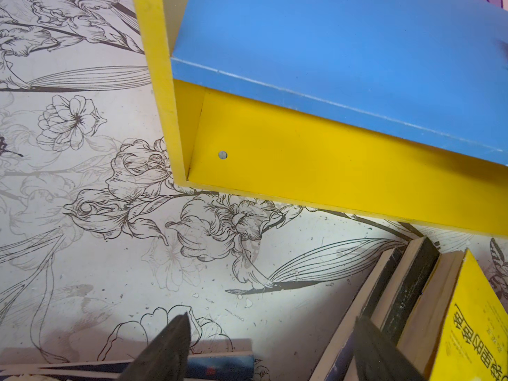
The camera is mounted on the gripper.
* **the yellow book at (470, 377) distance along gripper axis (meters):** 0.036
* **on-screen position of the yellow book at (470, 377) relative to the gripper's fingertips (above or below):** below
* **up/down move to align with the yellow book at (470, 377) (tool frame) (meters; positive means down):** 0.103
